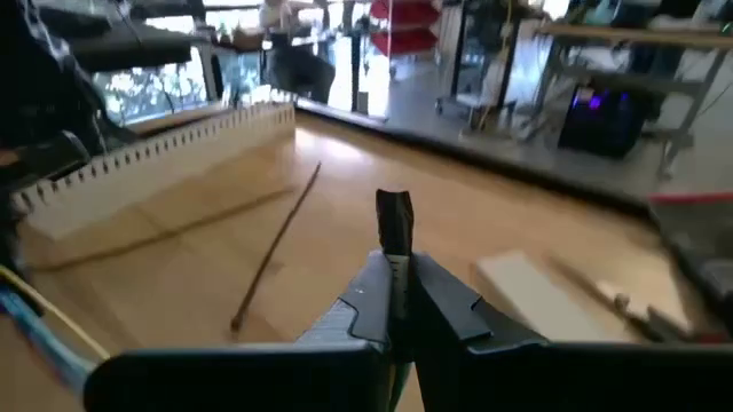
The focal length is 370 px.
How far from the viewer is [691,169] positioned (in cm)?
253.1

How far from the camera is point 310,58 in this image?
9.350 ft

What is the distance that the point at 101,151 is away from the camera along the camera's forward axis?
48.4 centimetres

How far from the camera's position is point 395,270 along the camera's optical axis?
91 millimetres

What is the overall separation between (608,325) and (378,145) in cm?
40.8

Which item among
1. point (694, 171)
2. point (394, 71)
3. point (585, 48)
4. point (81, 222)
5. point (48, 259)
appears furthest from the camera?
point (394, 71)

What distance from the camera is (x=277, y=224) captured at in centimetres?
41.5

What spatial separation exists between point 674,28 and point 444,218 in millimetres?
2810

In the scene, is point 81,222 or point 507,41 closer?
point 81,222

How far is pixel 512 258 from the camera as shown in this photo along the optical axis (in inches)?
14.54

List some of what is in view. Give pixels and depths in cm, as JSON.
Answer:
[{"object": "ziptie", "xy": [395, 223], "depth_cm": 10.1}]

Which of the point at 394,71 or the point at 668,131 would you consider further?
the point at 394,71

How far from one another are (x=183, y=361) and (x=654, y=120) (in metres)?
3.710

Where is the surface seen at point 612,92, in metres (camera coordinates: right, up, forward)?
(1.760, 0.836, 2.650)

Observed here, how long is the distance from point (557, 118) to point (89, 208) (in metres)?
3.378

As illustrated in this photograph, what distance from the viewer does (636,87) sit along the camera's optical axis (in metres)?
2.749

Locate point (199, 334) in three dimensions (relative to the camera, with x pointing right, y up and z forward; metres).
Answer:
(-0.132, -0.099, 0.288)

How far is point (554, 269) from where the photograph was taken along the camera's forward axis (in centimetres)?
36.1
